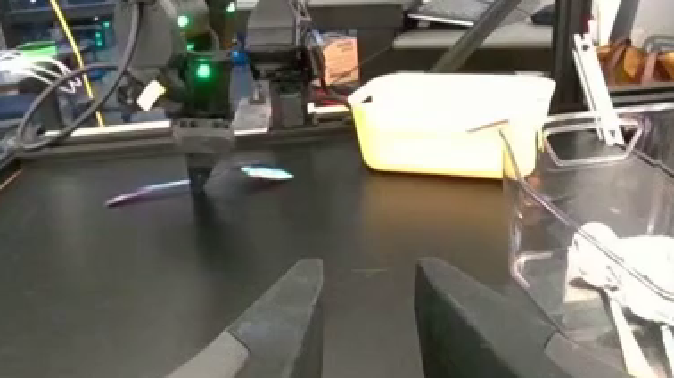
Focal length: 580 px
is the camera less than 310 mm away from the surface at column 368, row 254 no
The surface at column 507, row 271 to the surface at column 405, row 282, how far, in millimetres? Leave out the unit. 76
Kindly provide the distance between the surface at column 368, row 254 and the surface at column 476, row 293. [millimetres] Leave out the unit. 378
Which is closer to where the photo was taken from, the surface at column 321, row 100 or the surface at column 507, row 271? surface at column 507, row 271
